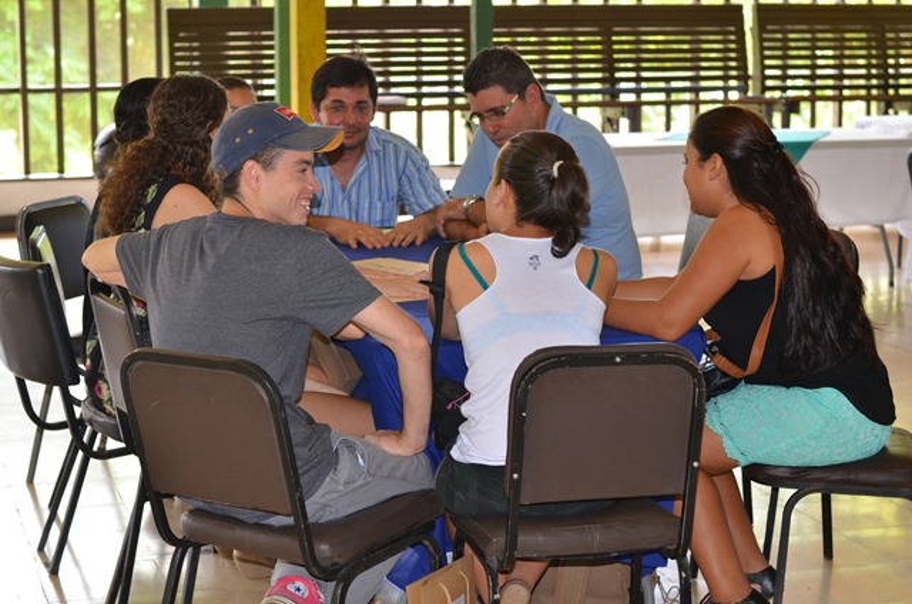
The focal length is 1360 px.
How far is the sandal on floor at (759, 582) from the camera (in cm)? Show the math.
Opposite edges: (768, 565), (768, 599)
Actual size ≈ 7.9 cm
Size in pixels = 599 − 565 = 34 px
Depth = focal length × actual size ÷ size in pixels = 1360 × 7.9 ÷ 34 = 316.0 cm
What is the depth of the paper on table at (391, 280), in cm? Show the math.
Opposite edges: (353, 265), (428, 265)
Actual size ≈ 18.2 cm
Size in pixels = 428 − 353 = 75 px
Depth = focal length × actual size ÷ size in pixels = 1360 × 18.2 ÷ 75 = 330.0 cm
